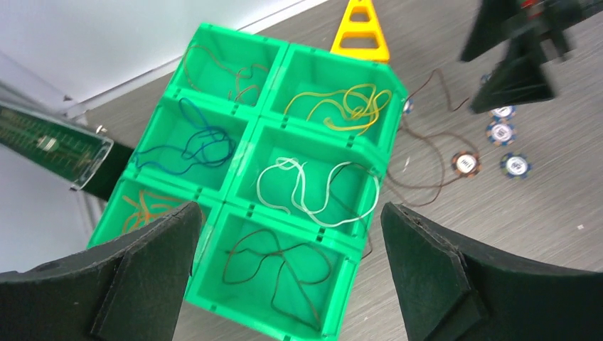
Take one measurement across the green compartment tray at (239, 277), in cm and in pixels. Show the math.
Actual size ≈ 18.5 cm
Opposite edges: (203, 252), (346, 304)
Size in the image = √((346 - 203)² + (304 - 252)²) = 152 px
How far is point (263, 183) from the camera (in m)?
0.457
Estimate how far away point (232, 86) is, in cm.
50.9
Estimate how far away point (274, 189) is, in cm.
45.4
